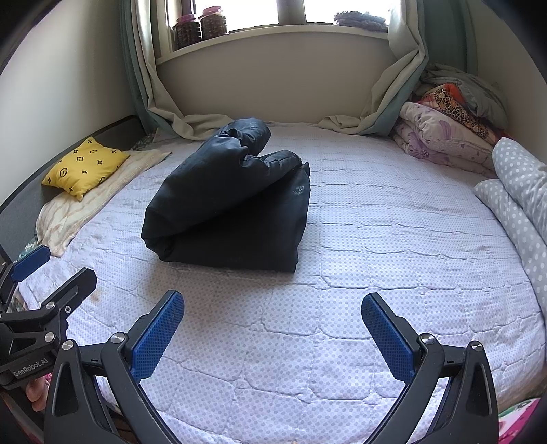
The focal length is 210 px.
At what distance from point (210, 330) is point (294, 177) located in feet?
0.883

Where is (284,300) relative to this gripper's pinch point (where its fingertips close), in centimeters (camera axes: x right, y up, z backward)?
(1.7, -4.9, -13.8)

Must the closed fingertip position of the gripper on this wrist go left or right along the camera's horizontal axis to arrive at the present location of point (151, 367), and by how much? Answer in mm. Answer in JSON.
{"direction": "left", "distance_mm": 51}

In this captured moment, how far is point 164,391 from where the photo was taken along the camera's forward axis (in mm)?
174

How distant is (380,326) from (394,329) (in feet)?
0.037

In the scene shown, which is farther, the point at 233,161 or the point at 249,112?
the point at 249,112

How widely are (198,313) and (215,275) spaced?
0.067 metres

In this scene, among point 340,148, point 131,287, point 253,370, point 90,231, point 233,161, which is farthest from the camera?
point 340,148

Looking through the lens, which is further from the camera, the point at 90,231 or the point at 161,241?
the point at 90,231

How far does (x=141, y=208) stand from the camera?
50.7 centimetres

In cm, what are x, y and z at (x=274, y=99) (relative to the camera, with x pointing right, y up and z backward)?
(1.5, 67.7, -91.3)

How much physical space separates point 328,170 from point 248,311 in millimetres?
430

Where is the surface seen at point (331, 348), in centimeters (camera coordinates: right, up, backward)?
(6.8, -12.9, -21.0)

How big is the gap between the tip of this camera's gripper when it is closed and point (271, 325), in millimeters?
135

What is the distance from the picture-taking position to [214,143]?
253mm

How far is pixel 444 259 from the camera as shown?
0.269 metres

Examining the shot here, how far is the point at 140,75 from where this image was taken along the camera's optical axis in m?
0.722

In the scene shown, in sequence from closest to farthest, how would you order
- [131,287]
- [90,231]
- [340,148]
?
1. [131,287]
2. [90,231]
3. [340,148]

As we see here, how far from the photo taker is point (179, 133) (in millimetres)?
886

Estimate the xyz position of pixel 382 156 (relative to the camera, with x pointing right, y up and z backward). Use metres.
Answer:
(0.368, 0.259, -0.601)

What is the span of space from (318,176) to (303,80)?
671 millimetres

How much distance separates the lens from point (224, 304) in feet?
0.885

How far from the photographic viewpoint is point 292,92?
2.867 ft

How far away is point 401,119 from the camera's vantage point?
64.3 cm

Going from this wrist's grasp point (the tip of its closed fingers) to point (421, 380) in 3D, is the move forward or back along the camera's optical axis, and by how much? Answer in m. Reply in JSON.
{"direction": "back", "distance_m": 0.088}

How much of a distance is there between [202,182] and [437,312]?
360 mm

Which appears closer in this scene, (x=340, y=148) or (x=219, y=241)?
(x=219, y=241)
